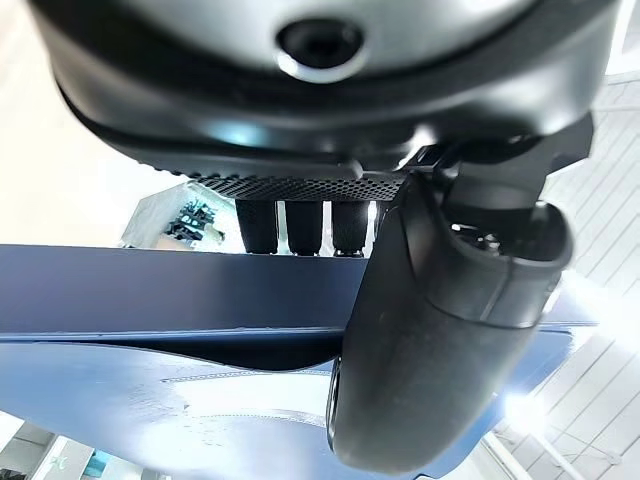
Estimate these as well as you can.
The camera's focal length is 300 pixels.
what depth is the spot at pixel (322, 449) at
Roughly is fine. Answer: The spot at pixel (322, 449) sits about 17 cm away.
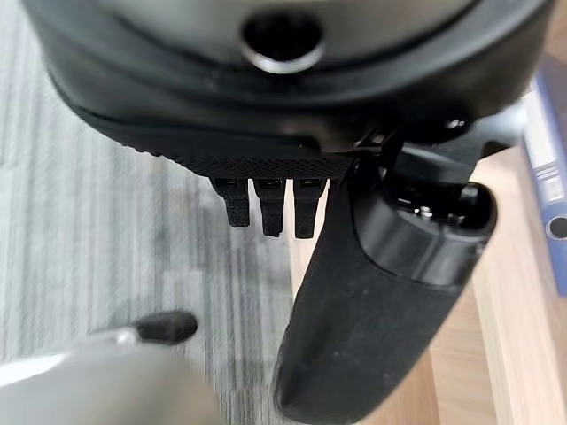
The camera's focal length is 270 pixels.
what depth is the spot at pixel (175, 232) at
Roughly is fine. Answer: The spot at pixel (175, 232) sits about 56 cm away.
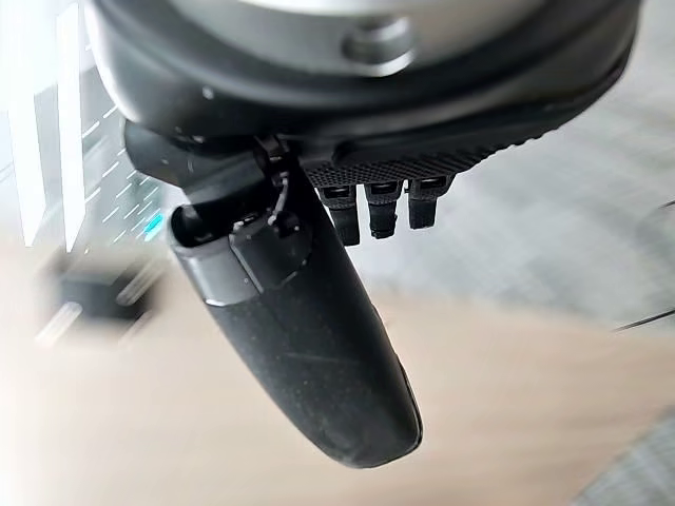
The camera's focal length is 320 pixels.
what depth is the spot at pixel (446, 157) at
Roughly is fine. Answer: The spot at pixel (446, 157) sits about 7 cm away.
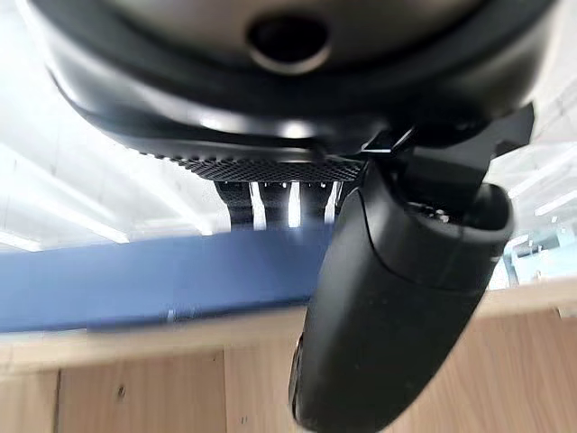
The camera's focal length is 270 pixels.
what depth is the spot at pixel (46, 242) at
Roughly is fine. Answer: The spot at pixel (46, 242) sits about 20 cm away.
